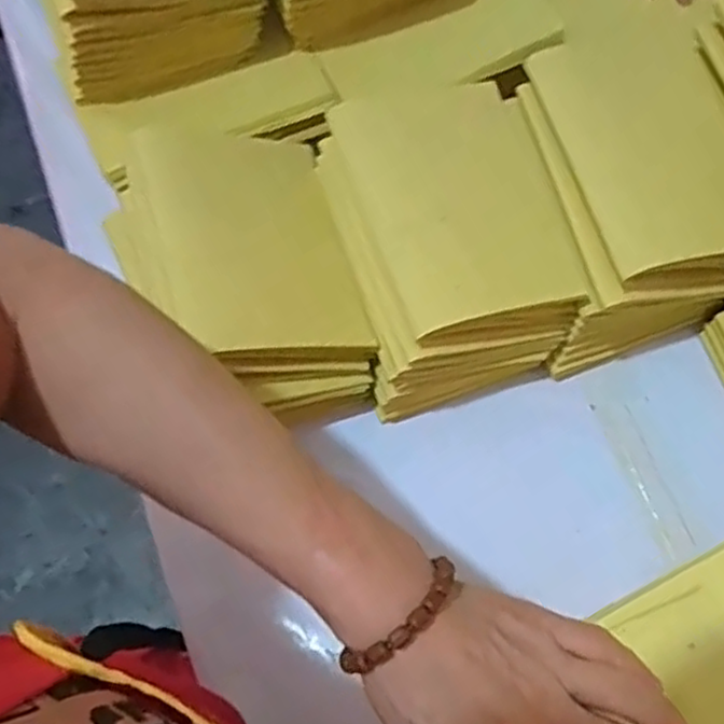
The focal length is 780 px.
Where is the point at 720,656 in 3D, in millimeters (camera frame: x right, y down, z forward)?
(158, 130, 317)

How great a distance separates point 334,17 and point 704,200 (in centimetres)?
28.2

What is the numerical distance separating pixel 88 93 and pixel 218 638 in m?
0.361

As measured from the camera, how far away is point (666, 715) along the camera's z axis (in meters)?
0.295

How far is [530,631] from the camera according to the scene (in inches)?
12.22

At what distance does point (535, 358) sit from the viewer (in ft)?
1.671

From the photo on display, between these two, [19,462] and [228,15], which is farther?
[19,462]

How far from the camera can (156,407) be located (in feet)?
1.010

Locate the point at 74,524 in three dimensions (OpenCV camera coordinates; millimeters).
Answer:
(-538, 312, 1526)

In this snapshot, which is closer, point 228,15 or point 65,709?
point 65,709

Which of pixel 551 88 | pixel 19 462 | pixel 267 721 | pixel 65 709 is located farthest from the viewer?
pixel 19 462

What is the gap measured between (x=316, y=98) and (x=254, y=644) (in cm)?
36.1

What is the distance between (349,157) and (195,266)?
17.3 centimetres

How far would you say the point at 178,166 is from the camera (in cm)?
55.9

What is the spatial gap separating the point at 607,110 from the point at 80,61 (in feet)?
1.108

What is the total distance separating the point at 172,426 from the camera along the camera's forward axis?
0.310 metres

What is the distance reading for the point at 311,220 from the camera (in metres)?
0.649

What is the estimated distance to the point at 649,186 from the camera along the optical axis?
0.547 m

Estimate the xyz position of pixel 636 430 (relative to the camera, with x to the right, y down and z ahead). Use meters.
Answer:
(0.193, 0.048, 0.528)

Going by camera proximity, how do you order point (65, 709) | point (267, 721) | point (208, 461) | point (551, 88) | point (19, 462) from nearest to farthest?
1. point (65, 709)
2. point (208, 461)
3. point (267, 721)
4. point (551, 88)
5. point (19, 462)

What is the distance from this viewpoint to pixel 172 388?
0.309 meters

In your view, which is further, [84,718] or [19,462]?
[19,462]

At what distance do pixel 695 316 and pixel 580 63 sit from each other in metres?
0.184
